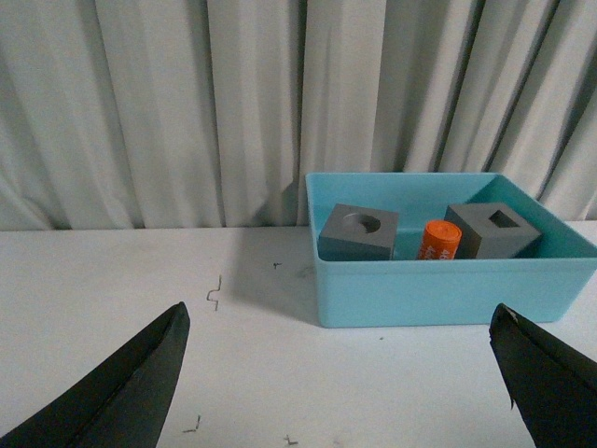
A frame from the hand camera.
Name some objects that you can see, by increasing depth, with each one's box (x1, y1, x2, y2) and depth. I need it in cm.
blue open box: [306, 173, 597, 328], 41.0 cm
orange cylinder: [417, 220, 462, 259], 44.1 cm
gray block: [318, 203, 398, 261], 46.2 cm
gray block: [445, 203, 541, 259], 48.1 cm
gray curtain: [0, 0, 597, 231], 50.9 cm

